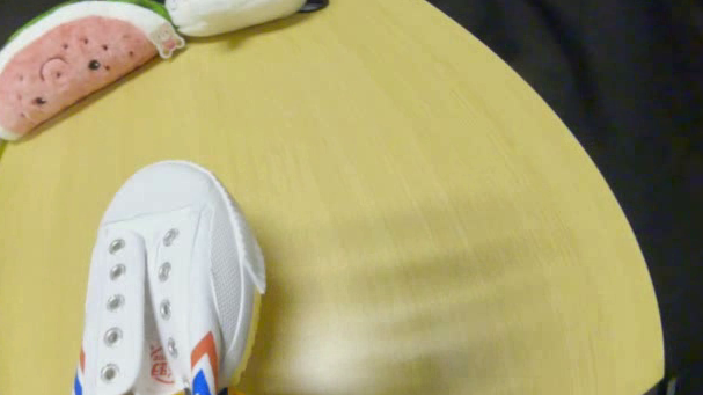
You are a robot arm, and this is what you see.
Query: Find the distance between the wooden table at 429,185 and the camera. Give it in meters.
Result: The camera is 0.268 meters from the wooden table at 429,185.
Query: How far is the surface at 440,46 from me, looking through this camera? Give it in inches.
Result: The surface at 440,46 sits about 14.4 inches away.
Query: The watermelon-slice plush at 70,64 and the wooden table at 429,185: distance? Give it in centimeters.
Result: They're about 41.8 centimeters apart.
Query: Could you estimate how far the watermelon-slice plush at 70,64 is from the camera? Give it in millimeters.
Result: 325 millimeters.
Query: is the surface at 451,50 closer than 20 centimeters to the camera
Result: no
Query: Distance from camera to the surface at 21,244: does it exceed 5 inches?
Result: yes
